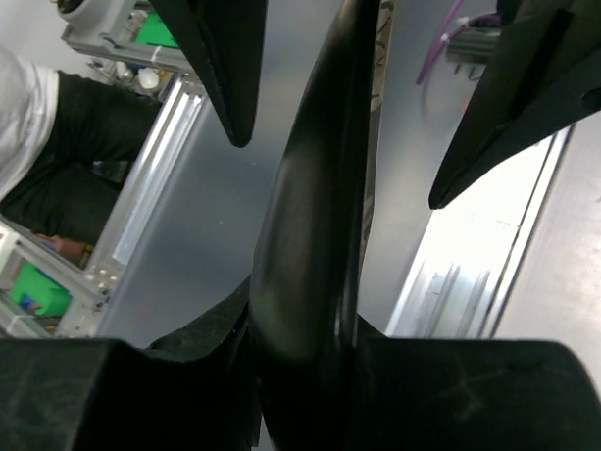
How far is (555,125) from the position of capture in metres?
0.101

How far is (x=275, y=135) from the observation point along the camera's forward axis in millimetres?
564

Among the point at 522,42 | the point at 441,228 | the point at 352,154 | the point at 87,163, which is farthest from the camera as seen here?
the point at 87,163

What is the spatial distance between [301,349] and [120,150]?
3.557ft

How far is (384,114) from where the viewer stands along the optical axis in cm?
50.2

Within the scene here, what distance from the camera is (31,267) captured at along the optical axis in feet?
2.325

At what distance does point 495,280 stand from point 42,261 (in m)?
0.714

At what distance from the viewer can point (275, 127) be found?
0.568 m

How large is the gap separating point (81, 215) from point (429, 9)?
90.4 centimetres

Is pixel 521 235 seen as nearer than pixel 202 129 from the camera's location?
Yes

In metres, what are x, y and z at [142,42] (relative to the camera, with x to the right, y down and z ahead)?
(-0.308, -0.356, 0.746)

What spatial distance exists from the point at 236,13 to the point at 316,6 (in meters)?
0.551

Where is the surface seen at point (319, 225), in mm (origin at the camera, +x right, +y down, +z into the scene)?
(4, 0, 73)

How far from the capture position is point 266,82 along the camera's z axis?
1.963 feet

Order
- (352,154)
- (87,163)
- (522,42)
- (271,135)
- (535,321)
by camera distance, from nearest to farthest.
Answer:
(352,154), (522,42), (535,321), (271,135), (87,163)

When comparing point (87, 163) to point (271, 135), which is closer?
point (271, 135)

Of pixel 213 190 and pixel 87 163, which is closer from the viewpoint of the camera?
pixel 213 190

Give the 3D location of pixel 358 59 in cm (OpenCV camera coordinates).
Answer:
(1.3, -3.8, 8.9)

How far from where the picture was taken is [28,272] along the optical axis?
2.336ft

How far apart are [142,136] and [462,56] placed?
32.18 inches

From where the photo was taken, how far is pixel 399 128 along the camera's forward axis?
488 millimetres

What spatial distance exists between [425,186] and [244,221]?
250mm

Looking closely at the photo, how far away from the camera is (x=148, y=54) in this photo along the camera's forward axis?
2.285 feet
